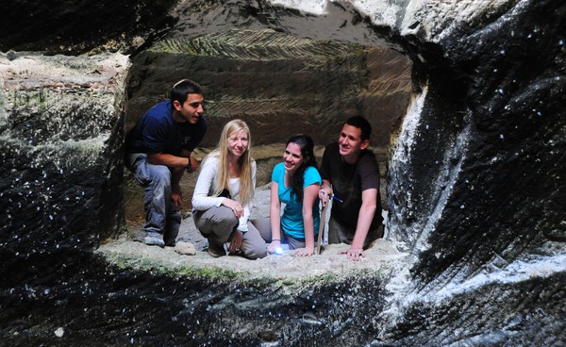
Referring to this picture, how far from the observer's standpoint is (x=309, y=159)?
3.75 m

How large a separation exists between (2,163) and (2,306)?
1.80 ft

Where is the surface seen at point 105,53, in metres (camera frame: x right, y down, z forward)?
(-0.71, -0.48, 3.24)

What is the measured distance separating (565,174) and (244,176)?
53.6 inches

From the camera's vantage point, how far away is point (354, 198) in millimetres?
3728

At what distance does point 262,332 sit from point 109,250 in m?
0.69

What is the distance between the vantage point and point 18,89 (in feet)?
10.1

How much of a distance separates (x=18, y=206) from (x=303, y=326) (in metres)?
1.20

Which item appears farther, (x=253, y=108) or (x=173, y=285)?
(x=253, y=108)

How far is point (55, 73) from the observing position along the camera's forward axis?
315cm

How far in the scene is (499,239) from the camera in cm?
330

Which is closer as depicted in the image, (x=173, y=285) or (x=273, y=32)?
(x=173, y=285)

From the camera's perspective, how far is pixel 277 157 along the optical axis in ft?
18.7

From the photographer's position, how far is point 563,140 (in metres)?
3.23

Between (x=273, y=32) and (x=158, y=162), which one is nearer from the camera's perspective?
(x=158, y=162)

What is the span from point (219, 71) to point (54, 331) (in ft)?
8.74

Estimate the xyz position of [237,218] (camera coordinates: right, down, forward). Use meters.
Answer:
(-0.20, 0.19, 3.52)

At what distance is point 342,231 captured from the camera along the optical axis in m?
3.85

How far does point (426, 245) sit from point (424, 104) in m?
0.58

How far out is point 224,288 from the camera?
3221 millimetres

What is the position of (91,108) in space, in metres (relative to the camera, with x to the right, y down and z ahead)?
(-0.75, -0.25, 3.15)
